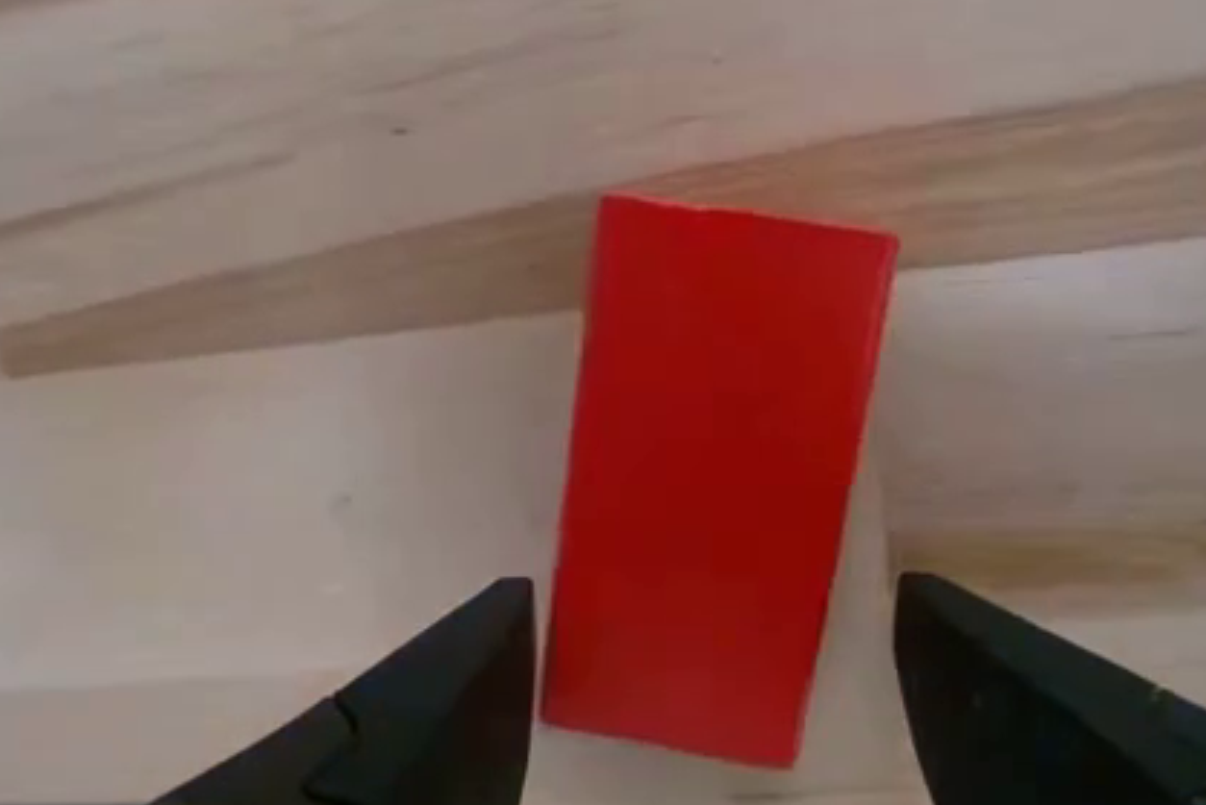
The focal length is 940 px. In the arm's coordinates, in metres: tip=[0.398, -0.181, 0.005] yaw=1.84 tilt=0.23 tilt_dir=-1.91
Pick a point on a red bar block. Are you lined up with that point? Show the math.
Red bar block: pixel (714, 474)
Where the gripper would land: (728, 612)
Gap right in the image ≈ -0.001 m
Gap up in the image ≈ 0.018 m
Image right, in the arm's axes = (cos(yaw), sin(yaw)) = (cos(1.84), sin(1.84)) = (-0.266, 0.964)
Image up, in the arm's axes = (-sin(yaw), cos(yaw)) = (-0.964, -0.266)
Move = gap right × image right + gap up × image up = -0.001 × (-0.266, 0.964) + 0.018 × (-0.964, -0.266) = (-0.017, -0.006) m
Goal = tip + move = (0.398, -0.181) + (-0.017, -0.006) = (0.381, -0.187) m
Length of the move = √((-0.017)² + (-0.006)²) = 0.018 m
Lined up (within 0.02 m)? 0.018 < 0.02, so yes
